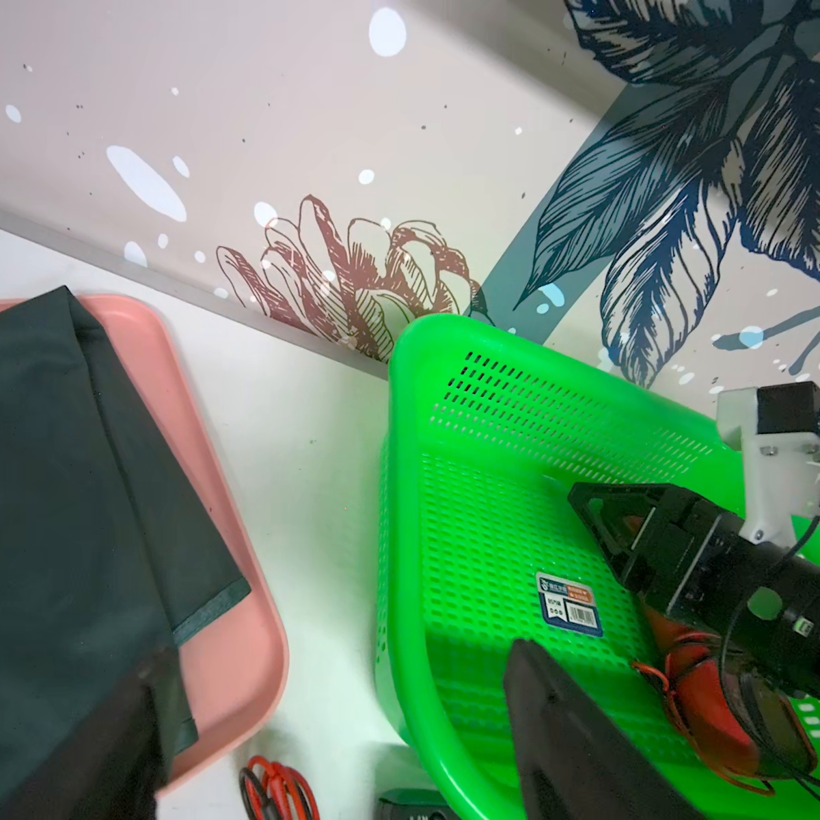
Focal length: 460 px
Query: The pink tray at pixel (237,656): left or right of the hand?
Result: Left.
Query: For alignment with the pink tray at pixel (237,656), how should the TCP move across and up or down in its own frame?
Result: 56 mm to the left, 130 mm down.
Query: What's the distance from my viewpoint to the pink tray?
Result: 238 mm.
